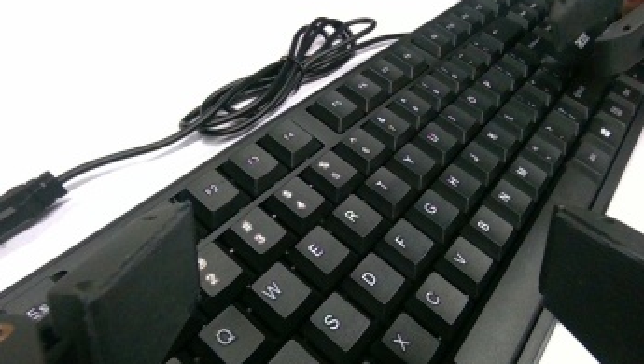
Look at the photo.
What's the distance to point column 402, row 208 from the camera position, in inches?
5.9 in
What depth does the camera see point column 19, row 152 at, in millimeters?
164 mm
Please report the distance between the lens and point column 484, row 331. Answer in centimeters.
12.2 cm
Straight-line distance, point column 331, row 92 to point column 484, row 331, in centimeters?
11.2 cm
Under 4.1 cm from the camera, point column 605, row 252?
no
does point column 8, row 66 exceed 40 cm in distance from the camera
no
